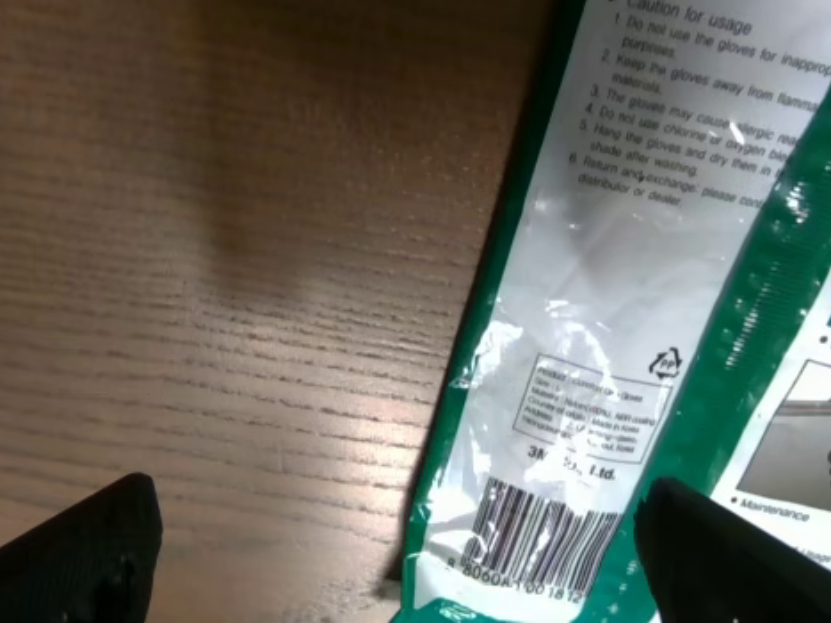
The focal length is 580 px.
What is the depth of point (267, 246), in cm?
13.9
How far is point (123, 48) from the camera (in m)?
0.123
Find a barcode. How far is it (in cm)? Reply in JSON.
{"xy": [540, 543], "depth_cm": 15.2}
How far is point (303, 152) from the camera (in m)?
0.131
